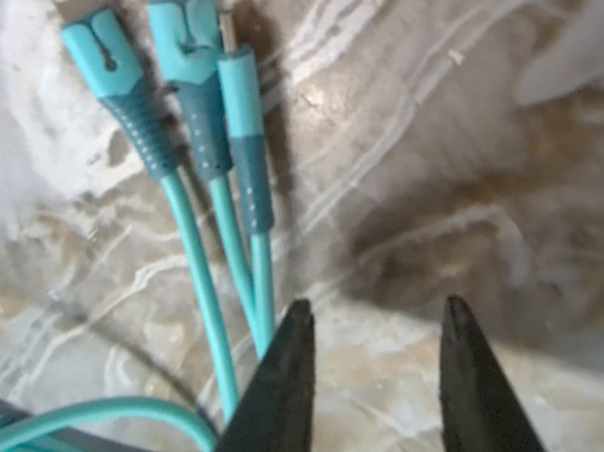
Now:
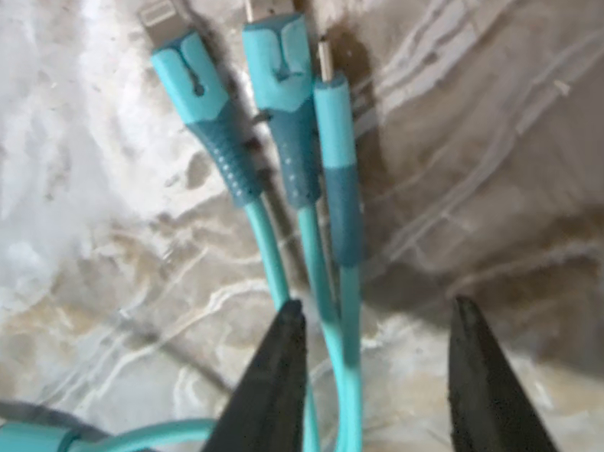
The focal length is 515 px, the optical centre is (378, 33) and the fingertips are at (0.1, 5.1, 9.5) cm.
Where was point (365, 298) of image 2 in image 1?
[281, 269]
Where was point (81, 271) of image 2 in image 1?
[9, 254]
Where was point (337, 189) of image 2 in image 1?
[245, 158]
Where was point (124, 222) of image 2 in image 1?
[49, 202]
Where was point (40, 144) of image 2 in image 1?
out of view
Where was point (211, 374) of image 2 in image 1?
[140, 353]
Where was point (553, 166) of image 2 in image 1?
[451, 133]
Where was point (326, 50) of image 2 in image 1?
[228, 21]
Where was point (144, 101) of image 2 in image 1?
[63, 79]
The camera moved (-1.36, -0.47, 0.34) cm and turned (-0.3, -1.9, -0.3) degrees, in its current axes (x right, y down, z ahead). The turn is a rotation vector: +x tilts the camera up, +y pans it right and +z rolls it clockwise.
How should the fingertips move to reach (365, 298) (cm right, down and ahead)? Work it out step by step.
Same point in image 1: (281, 269)
Lens distortion: small
Corrected for the turn = (281, 269) rotated by (0.3, 1.9, 0.3) degrees = (298, 264)
Shift in x = 298 - 365 = -67 px
Pixels from centre = 298 - 378 = -80 px
Depth = (focal length * move right - pixels from centre * move ahead) / shift = (515 * (-1.36) - (-80) * 0.34) / (-67) = (-700.4 - (-27.2)) / (-67) = -673.2 / (-67) = 10.0 cm
Right of the camera ≈ -0.3 cm
Down from the camera ≈ 4.8 cm
Offset = (right, down, depth) - fingertips = (-0.3, 4.8, 10.0) - (0.1, 5.1, 9.5) = (-0.4, -0.3, 0.5) cm
Between the fingers? maybe
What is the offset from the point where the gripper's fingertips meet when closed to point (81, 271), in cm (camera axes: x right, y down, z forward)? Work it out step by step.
Same point in image 1: (9, 254)
Lens distortion: small
Corrected for the turn = (9, 254) rotated by (0.3, 1.9, 0.3) degrees = (34, 244)
Shift in x = 34 - 81 = -47 px
Pixels from centre = 34 - 378 = -344 px
Depth = (focal length * move right - pixels from centre * move ahead) / shift = (515 * (-1.36) - (-344) * 0.34) / (-47) = (-700.4 - (-116.96)) / (-47) = -583.44 / (-47) = 12.4 cm
Right of the camera ≈ -7.2 cm
Down from the camera ≈ 5.4 cm
Offset = (right, down, depth) - fingertips = (-7.2, 5.4, 12.4) - (0.1, 5.1, 9.5) = (-7.3, 0.3, 2.9) cm
Between the fingers? no
